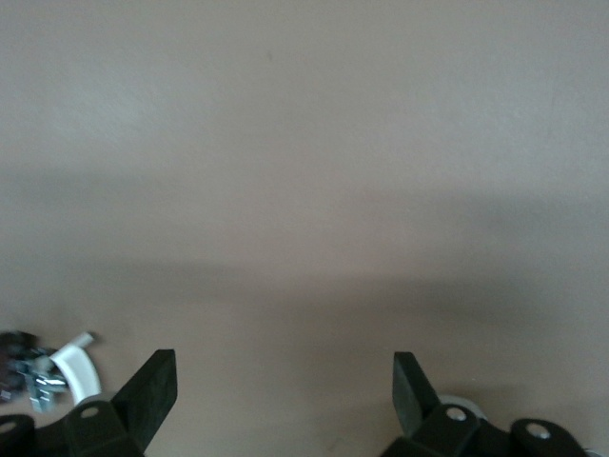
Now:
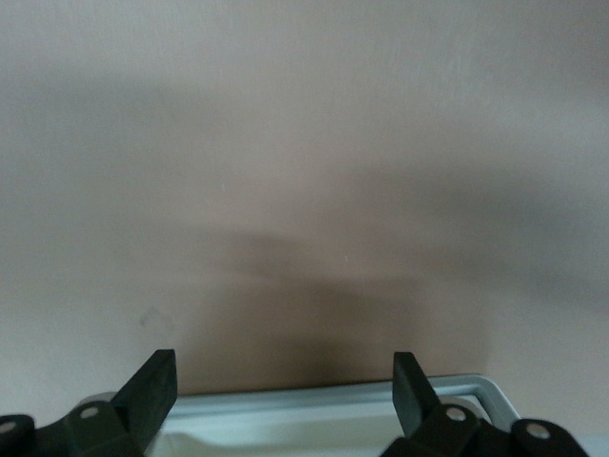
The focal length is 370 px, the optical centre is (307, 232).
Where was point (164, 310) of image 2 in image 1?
[347, 438]
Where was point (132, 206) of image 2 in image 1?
[325, 370]
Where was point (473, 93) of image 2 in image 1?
[537, 264]
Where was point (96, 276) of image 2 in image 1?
[299, 422]
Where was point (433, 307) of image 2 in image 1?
[538, 402]
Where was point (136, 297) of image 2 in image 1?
[327, 432]
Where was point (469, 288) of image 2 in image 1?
[562, 384]
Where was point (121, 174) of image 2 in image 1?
[317, 352]
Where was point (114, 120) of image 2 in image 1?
[313, 320]
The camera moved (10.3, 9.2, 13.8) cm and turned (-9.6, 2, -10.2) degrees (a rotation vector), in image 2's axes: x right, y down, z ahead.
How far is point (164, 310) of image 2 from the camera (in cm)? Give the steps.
Match in image 1: (347, 438)
Lens distortion: small
Without the rotation = (347, 438) rotated by (9.6, -2, 10.2) degrees = (303, 365)
Disparity in x = 303 - 164 = 139 px
Pixels from centre = 303 - 307 = -4 px
Depth = (focal length × move right - pixels from centre × move ahead) / disparity = (370 × 10.3 - (-4) × 13.8) / 139 = (3811 - (-55.2)) / 139 = 3866.2 / 139 = 27.8 cm
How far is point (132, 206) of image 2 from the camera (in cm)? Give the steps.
Match in image 1: (325, 370)
Lens distortion: small
Without the rotation = (325, 370) rotated by (9.6, -2, 10.2) degrees = (293, 303)
Disparity in x = 293 - 132 = 161 px
Pixels from centre = 293 - 307 = -14 px
Depth = (focal length × move right - pixels from centre × move ahead) / disparity = (370 × 10.3 - (-14) × 13.8) / 161 = (3811 - (-193.2)) / 161 = 4004.2 / 161 = 24.9 cm
